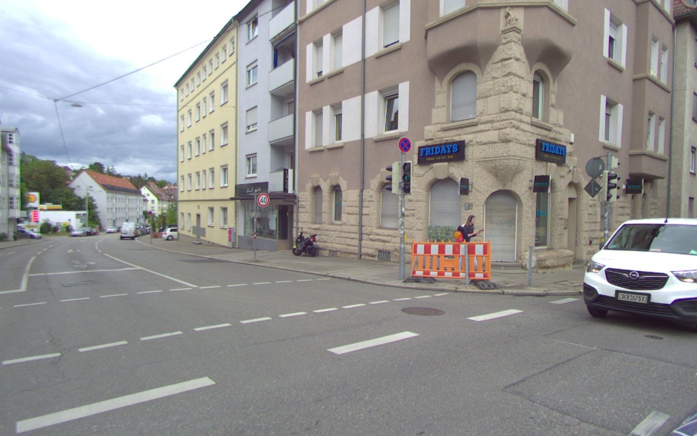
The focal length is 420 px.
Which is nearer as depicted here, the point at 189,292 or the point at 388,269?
the point at 189,292

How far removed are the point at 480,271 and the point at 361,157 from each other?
7.28 meters

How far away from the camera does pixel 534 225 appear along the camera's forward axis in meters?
13.2

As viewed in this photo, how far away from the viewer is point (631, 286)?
6.62m

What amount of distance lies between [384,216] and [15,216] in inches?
2321

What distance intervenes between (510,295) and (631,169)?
1350 centimetres

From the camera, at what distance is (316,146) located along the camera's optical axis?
20223 mm

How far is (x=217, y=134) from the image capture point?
105 ft

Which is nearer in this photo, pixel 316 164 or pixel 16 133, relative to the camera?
pixel 316 164

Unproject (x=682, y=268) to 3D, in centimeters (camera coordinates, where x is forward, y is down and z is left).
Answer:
(628, 72, -494)

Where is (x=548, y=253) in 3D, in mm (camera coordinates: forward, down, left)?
(13741, 1115, -6484)

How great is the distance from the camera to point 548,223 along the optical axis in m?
14.6

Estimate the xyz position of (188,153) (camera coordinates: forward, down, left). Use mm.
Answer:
(40236, -5867, 15266)

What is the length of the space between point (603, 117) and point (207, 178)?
27.8m

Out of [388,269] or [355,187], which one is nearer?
[388,269]

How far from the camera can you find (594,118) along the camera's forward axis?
16103mm

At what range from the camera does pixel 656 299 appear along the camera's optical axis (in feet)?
21.1

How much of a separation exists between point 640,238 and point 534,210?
15.5ft

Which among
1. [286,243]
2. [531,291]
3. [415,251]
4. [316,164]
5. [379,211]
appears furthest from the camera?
[286,243]

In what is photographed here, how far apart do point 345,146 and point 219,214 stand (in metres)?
16.5

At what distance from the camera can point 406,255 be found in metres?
15.5

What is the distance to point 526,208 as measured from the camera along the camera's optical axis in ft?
42.9

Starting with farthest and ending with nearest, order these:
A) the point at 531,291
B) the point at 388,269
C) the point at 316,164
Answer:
the point at 316,164 > the point at 388,269 > the point at 531,291
